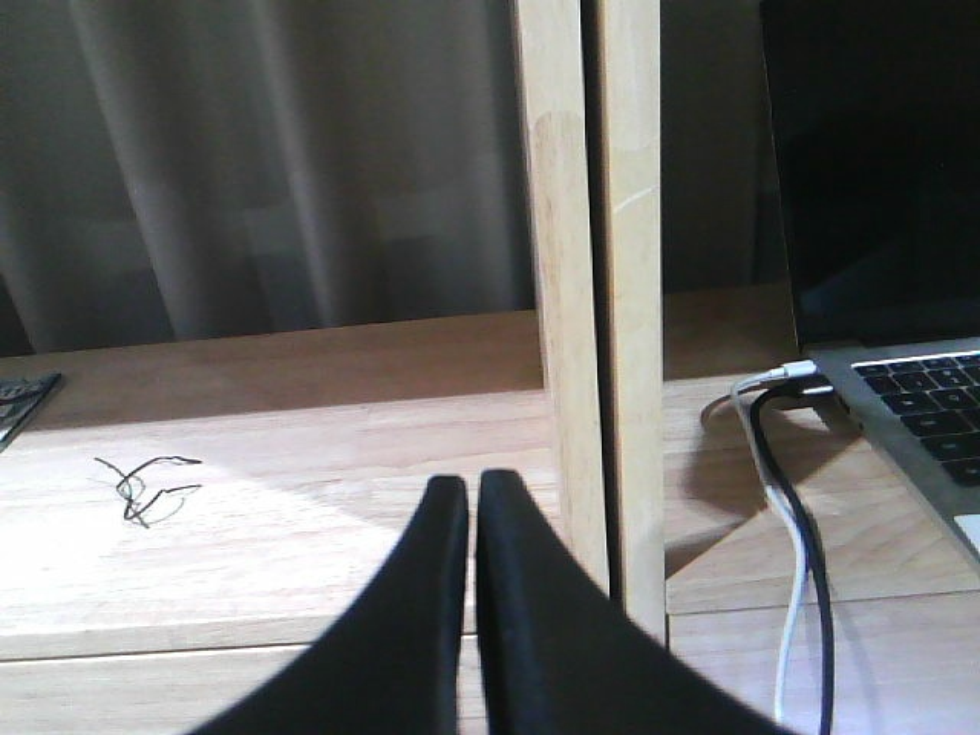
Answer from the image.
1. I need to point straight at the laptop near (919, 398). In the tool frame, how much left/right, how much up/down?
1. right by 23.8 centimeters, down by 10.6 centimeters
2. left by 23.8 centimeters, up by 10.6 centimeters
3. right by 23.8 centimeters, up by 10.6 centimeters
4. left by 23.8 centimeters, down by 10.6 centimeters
1
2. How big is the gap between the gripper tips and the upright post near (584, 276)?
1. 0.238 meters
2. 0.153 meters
2
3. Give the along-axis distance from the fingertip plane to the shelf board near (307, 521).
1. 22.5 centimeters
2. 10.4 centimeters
1
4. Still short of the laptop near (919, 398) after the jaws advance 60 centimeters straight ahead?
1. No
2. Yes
1
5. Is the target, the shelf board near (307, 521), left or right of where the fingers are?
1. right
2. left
2
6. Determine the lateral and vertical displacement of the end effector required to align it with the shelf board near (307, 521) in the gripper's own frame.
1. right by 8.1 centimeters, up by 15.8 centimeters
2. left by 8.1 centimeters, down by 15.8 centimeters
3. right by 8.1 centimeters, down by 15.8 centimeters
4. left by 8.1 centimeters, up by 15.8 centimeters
2
